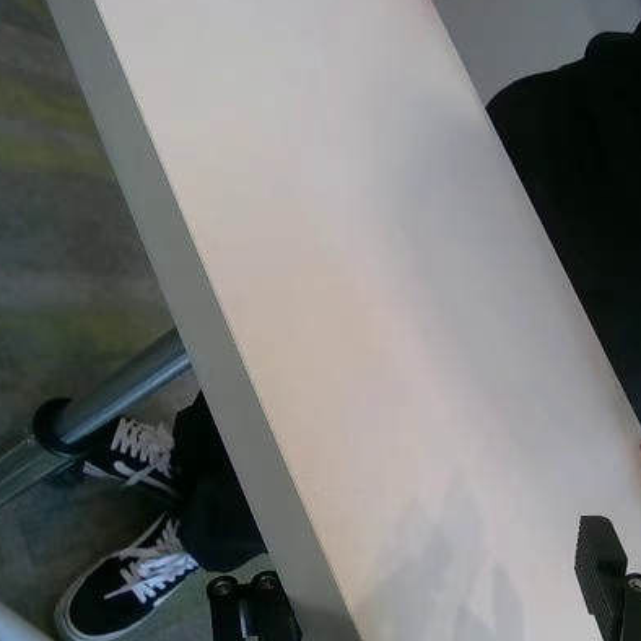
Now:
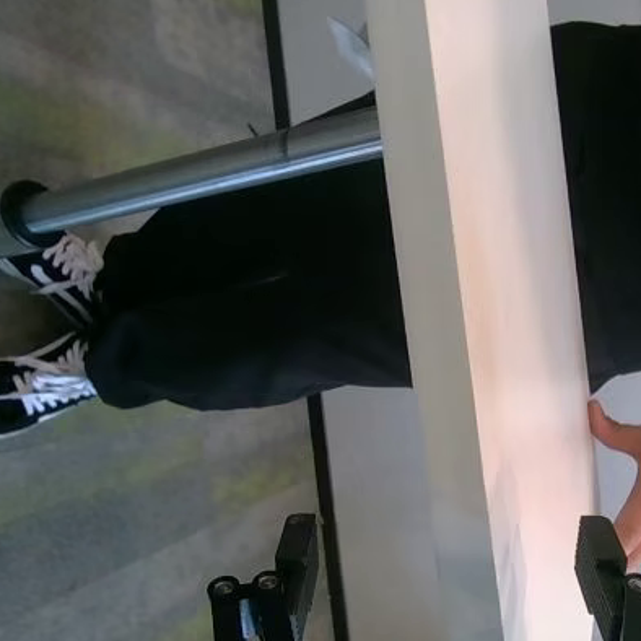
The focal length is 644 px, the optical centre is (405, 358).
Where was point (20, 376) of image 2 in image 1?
[126, 568]
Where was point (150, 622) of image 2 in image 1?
out of view
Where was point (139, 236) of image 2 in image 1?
[196, 406]
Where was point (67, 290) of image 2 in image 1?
[150, 475]
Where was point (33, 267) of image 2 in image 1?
[115, 464]
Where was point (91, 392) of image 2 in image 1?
[194, 564]
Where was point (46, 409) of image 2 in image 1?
[157, 592]
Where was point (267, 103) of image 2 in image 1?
hidden
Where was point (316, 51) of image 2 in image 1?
hidden
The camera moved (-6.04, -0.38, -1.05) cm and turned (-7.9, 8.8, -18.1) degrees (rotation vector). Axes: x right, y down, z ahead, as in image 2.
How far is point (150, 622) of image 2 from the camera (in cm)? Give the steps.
In image 1: out of view, so can't triangulate
Depth by eye ≈ 109.2 cm
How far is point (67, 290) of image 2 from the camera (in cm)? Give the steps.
In image 1: (150, 475)
Lens distortion: small
Corrected for the turn = (150, 475) rotated by (7.9, -8.8, 18.1) degrees = (19, 285)
Disparity in x = 19 − 67 = -48 px
Pixels from centre = 19 − 405 = -386 px
Depth = (focal length × move right − pixels from centre × move ahead) / disparity = (644 × (-6.04) − (-386) × (-1.05)) / (-48) = (-3889.76 − 405.3) / (-48) = -4295.06 / (-48) = 89.5 cm
